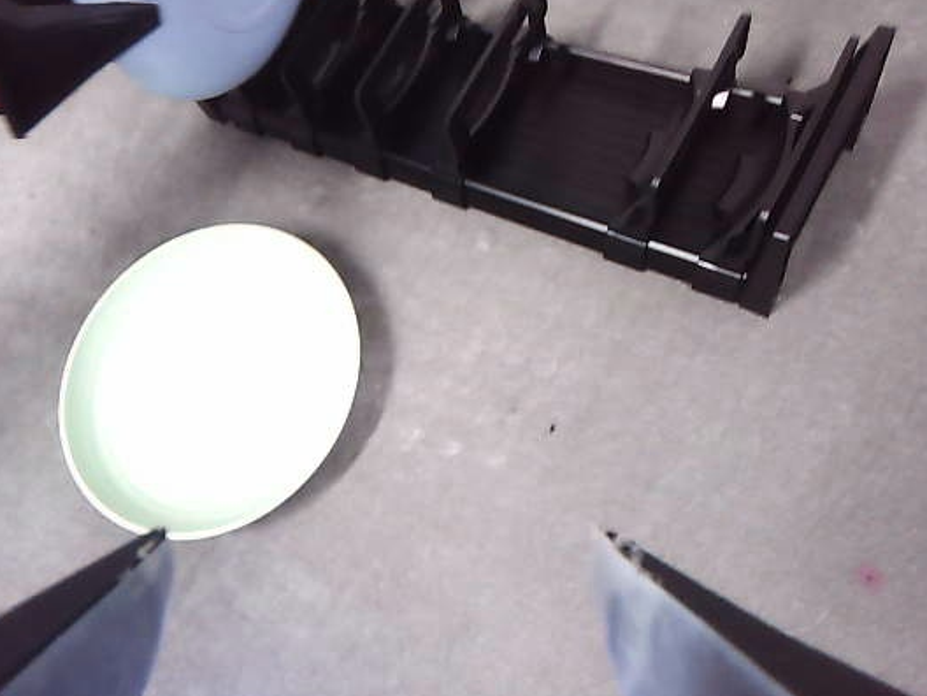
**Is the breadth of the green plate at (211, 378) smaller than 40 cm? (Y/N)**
Y.

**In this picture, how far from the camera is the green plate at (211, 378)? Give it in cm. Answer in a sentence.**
Its depth is about 50.0 cm.

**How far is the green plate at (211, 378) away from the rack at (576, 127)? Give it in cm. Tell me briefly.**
26.9 cm

